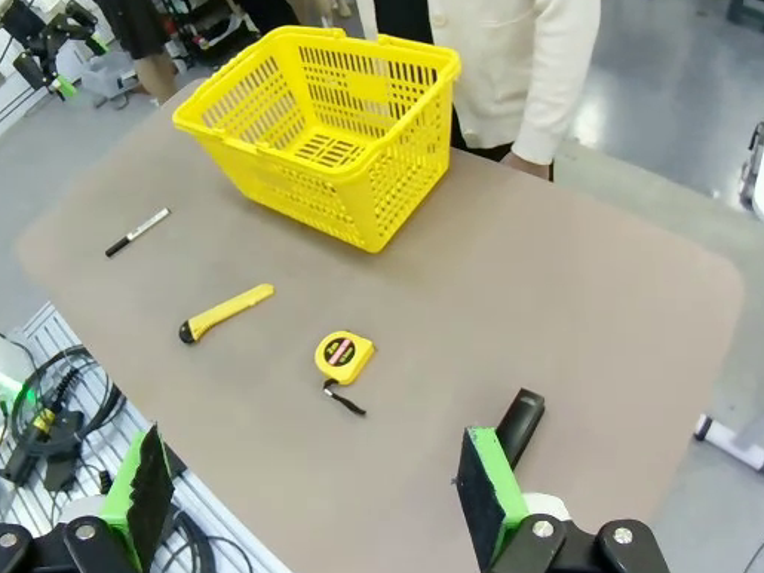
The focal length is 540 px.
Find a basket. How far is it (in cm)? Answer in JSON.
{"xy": [325, 122], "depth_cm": 90.8}
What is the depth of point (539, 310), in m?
0.594
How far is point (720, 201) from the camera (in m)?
1.552
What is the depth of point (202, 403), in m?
0.668
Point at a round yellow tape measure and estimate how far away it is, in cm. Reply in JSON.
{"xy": [344, 352], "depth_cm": 62.4}
